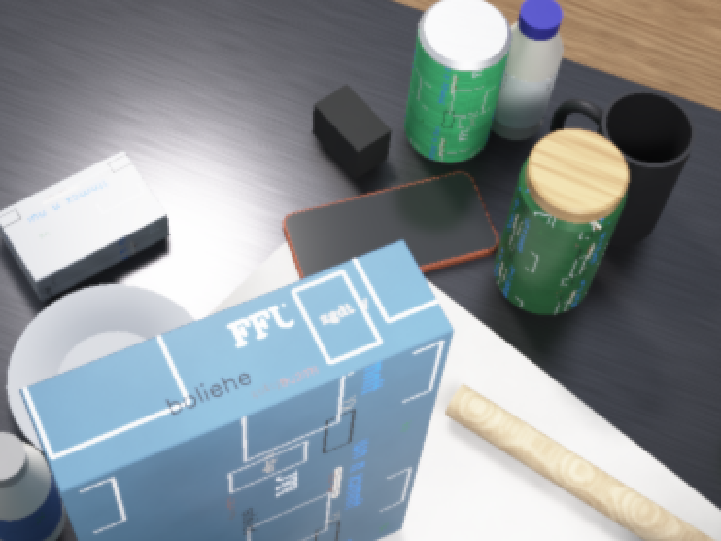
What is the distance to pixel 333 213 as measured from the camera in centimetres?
100.9

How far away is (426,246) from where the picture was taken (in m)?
0.999

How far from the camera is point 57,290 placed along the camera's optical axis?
0.968 m

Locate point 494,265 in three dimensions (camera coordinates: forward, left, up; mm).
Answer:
(995, -98, 4)

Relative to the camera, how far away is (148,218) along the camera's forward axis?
97.2 centimetres

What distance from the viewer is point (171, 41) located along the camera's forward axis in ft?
3.572

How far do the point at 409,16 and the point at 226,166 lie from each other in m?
0.208

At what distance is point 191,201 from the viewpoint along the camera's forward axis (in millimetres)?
1017

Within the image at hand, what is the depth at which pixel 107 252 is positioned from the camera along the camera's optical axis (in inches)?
38.07

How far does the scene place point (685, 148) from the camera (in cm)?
95.9

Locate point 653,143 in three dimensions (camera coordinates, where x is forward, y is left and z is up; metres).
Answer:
(1.001, -0.215, 0.093)
